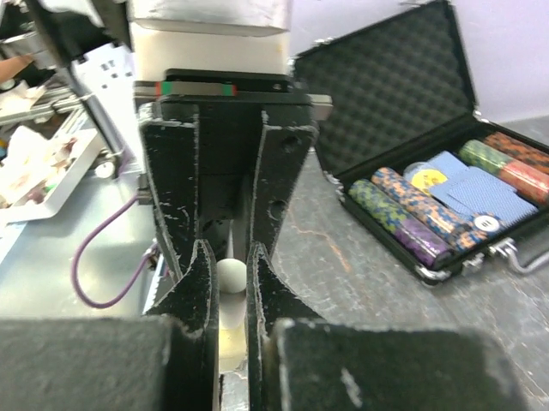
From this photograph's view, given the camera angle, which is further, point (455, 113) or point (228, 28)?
point (455, 113)

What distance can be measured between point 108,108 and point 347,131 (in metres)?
0.365

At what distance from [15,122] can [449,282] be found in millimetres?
1351

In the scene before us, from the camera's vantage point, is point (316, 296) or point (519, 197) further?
point (519, 197)

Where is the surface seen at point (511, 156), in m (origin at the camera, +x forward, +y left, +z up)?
(0.581, -0.350, 0.073)

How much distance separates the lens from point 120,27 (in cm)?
22.5

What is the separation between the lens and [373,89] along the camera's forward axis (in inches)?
24.14

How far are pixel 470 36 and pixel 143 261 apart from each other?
0.677 metres

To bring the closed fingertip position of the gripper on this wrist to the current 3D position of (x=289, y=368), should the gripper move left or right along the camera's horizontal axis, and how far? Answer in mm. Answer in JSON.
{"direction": "right", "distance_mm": 17}

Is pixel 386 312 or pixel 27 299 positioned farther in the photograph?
pixel 27 299

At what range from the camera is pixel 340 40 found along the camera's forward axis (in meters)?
0.572

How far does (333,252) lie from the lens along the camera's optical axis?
0.555 metres

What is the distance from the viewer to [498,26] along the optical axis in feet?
2.172

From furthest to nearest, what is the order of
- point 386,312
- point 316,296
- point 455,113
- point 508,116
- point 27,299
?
point 508,116 > point 455,113 > point 27,299 > point 316,296 > point 386,312

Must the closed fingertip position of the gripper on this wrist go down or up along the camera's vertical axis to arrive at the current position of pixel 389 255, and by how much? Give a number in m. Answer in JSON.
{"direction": "down", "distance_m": 0.053}

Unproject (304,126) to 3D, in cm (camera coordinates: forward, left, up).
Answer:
(13.9, -1.1, 2.9)

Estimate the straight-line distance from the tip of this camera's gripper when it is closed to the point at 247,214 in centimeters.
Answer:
2.1

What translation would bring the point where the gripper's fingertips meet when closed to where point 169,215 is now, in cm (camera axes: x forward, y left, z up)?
(0.4, 2.9, 1.3)

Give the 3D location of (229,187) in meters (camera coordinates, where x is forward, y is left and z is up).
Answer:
(0.184, 0.023, 0.009)

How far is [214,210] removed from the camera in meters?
0.197

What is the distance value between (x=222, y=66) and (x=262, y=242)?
0.077 metres

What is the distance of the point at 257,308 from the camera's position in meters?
0.082

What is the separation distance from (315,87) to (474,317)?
0.377 meters

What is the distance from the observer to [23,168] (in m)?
0.749

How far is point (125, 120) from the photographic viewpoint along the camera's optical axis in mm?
450

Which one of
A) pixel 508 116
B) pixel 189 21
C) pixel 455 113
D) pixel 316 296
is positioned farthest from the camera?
pixel 508 116

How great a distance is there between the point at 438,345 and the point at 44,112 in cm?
139.3
